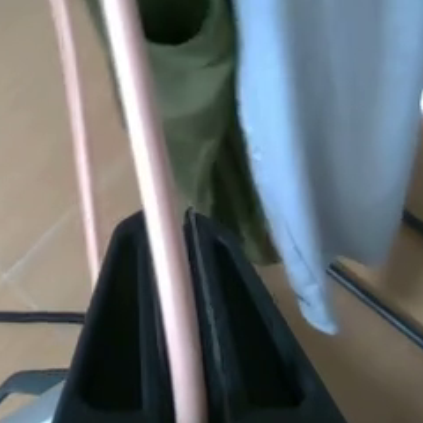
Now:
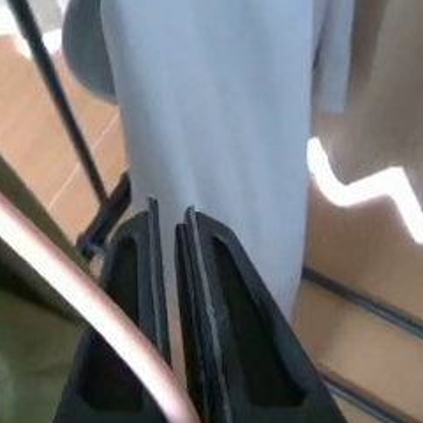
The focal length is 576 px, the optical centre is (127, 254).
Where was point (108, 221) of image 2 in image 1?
hidden
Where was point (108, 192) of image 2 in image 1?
hidden
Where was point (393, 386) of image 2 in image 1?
out of view
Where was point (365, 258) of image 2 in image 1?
out of view
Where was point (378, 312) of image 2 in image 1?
out of view
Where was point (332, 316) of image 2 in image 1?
out of view
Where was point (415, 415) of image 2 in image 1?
out of view
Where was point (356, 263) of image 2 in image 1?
out of view
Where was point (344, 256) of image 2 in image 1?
out of view
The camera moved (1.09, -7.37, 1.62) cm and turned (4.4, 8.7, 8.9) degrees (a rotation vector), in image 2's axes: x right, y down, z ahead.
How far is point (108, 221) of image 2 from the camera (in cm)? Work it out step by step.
In image 1: hidden, so can't triangulate
Depth: about 119.1 cm
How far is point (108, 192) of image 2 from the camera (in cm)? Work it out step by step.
In image 1: hidden, so can't triangulate
Depth: about 123.6 cm
